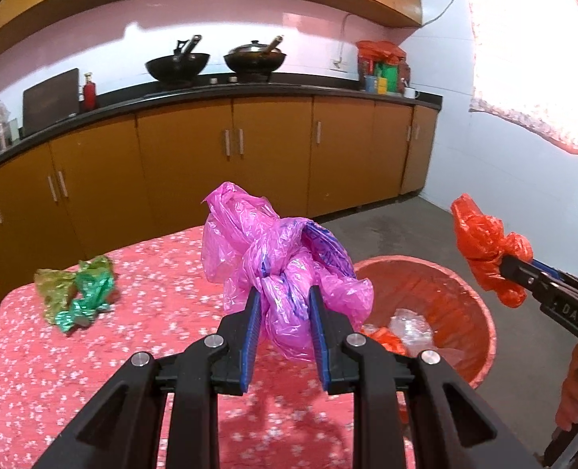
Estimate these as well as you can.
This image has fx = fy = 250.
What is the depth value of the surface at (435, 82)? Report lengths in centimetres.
137.1 centimetres.

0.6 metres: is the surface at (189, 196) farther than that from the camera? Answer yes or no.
Yes.

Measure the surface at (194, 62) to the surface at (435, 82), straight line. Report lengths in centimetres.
168.5 centimetres.

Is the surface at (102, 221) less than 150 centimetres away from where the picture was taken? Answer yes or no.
Yes.

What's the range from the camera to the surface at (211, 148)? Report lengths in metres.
0.906 metres.

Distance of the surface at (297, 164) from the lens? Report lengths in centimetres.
114.4 centimetres.

